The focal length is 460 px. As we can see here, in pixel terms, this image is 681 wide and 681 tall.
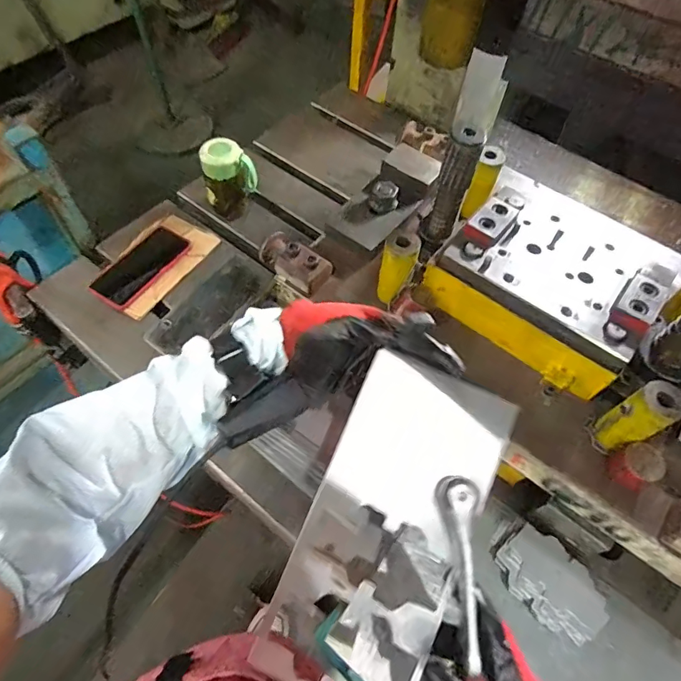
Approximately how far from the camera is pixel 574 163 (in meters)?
1.282

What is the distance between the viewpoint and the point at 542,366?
54.0 centimetres

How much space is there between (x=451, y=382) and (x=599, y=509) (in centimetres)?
24.3

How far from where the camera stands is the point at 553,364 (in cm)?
53.2

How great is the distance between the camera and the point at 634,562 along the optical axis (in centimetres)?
57.3

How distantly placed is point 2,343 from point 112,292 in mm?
566

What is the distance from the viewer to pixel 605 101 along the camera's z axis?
63.84 inches

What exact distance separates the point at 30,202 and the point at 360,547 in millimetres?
923

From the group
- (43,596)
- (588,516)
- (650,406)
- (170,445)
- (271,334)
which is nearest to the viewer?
(43,596)

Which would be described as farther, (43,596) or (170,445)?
(170,445)

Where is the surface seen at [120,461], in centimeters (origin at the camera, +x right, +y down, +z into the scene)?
(-15.2, 8.3, 31.9)

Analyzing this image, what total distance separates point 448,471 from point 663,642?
402 millimetres

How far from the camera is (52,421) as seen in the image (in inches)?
12.48

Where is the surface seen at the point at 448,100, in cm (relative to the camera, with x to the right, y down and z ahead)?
(22.1, -49.3, 95.3)

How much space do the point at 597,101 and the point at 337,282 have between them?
1584 millimetres

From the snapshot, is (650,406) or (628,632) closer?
(650,406)

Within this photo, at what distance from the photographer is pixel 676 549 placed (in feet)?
1.453

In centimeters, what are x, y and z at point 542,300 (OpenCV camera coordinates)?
(22.1, -4.3, 50.6)

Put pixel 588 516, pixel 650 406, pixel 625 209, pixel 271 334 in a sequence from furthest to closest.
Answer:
1. pixel 625 209
2. pixel 588 516
3. pixel 650 406
4. pixel 271 334

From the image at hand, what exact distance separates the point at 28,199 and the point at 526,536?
1.059 metres

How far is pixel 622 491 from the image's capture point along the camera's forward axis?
0.483 meters

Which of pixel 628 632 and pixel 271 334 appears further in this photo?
pixel 628 632

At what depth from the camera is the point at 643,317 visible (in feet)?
1.583
